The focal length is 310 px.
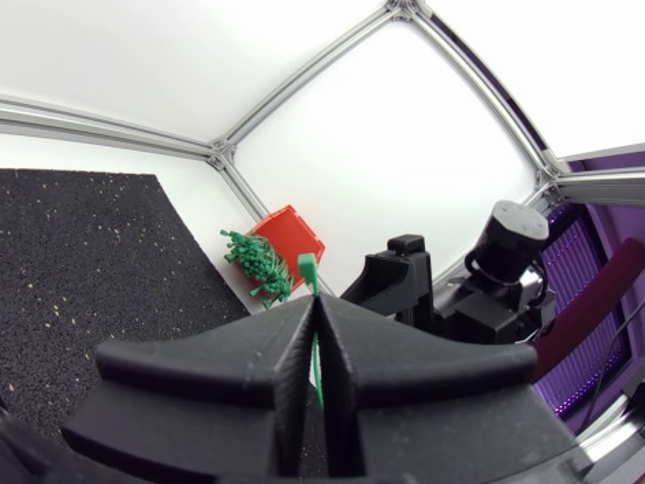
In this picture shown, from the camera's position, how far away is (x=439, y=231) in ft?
2.729

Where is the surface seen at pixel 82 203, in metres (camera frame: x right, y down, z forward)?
(-0.320, -0.045, 0.321)

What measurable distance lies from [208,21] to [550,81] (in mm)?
740

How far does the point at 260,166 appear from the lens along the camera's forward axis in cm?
88.7

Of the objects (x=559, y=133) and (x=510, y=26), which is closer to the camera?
(x=510, y=26)

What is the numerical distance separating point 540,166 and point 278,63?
0.794 m

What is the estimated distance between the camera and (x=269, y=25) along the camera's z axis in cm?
54.6

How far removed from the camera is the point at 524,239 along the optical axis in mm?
203

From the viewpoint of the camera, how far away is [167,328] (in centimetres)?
34.2

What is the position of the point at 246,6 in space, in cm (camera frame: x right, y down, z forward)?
(-14.2, -44.2, 44.8)

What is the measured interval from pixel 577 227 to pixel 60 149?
131.18 inches

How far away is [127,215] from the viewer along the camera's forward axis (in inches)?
15.64

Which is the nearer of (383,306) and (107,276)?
(383,306)

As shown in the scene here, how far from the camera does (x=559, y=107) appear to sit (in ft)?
1.727

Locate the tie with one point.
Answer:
[309,274]

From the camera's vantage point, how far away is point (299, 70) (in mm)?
797

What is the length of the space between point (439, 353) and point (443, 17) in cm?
94.8

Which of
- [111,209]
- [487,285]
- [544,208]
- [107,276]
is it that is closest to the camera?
[487,285]
